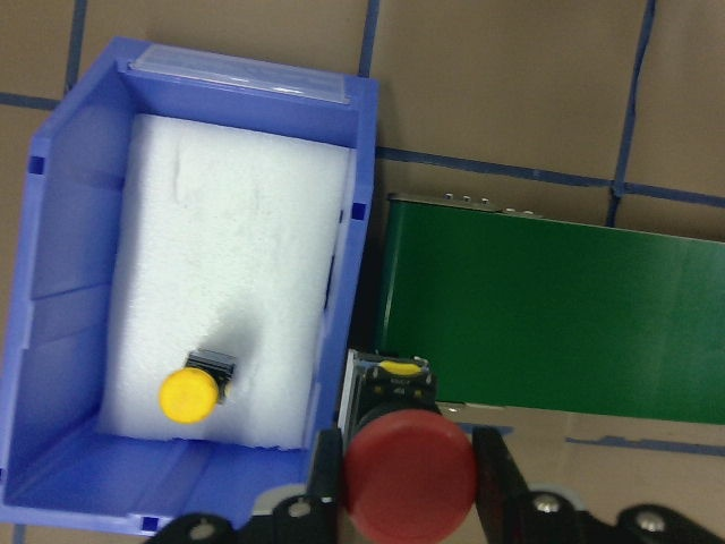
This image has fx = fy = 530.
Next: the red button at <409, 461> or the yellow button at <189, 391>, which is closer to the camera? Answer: the red button
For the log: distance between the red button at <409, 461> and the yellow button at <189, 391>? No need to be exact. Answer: ~11 in
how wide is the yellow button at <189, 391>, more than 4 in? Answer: no
